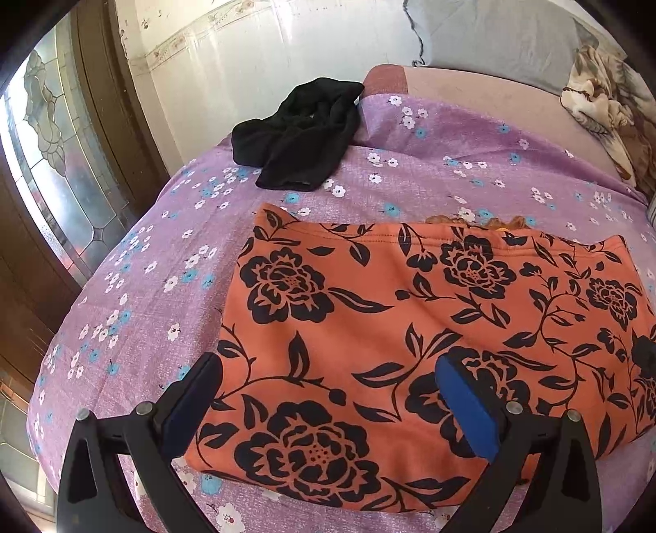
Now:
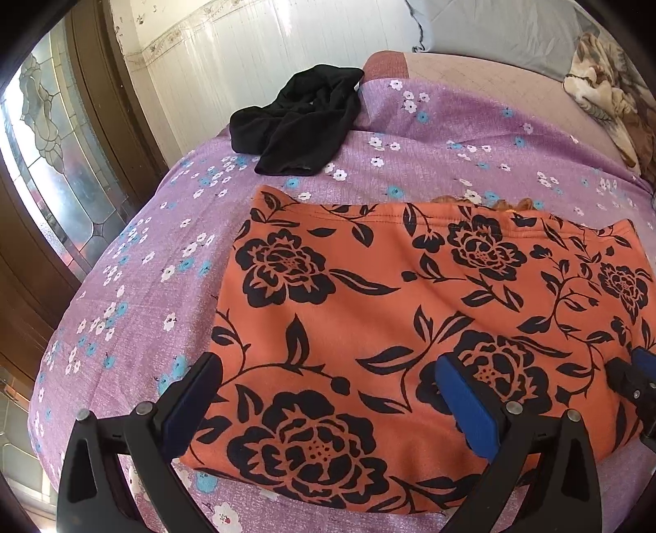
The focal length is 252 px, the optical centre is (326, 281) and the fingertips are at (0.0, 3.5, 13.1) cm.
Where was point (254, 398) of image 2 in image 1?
[259, 407]
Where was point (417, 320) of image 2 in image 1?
[409, 336]
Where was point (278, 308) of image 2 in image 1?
[281, 325]
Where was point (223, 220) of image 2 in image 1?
[225, 233]
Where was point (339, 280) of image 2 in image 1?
[337, 299]
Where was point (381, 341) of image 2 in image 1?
[375, 357]
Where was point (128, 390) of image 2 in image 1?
[133, 396]
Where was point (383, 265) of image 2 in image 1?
[378, 284]
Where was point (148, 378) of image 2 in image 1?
[153, 386]
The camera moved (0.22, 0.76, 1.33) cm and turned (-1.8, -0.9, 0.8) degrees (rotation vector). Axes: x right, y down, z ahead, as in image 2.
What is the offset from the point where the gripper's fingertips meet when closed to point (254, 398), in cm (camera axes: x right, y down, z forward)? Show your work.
In image 1: (259, 407)
Lens distortion: significant, but it mostly cancels in the depth
Without the rotation = (259, 407) rotated by (1.8, 0.9, -0.8) degrees = (266, 398)
Parallax in x = 266 - 254 = 12 px
Pixels from centre = 266 - 326 = -60 px
Depth = (focal length * move right - pixels from centre * move ahead) / parallax = (252 * 0.22 - (-60) * 1.33) / 12 = (55.44 - (-79.8)) / 12 = 135.24 / 12 = 11.3 cm
Right of the camera ≈ -3.6 cm
Down from the camera ≈ 5.9 cm
From the fingertips = (right, down, depth) - fingertips = (-3.6, 5.9, 11.3) - (0.0, 3.5, 13.1) = (-3.6, 2.4, -1.8) cm
Is that point where the fingertips would close? no
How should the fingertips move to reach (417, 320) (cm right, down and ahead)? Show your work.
In image 1: (409, 336)
Lens distortion: small
Without the rotation = (409, 336) rotated by (1.8, 0.9, -0.8) degrees = (414, 327)
Parallax in y = 327 - 320 = 7 px, too small to triangulate
Estimated depth ≈ 14.4 cm
Right of the camera ≈ 5.5 cm
Down from the camera ≈ 2.3 cm
From the fingertips = (right, down, depth) - fingertips = (5.5, 2.3, 14.4) - (0.0, 3.5, 13.1) = (5.5, -1.2, 1.3) cm
Is that point where the fingertips would close? no
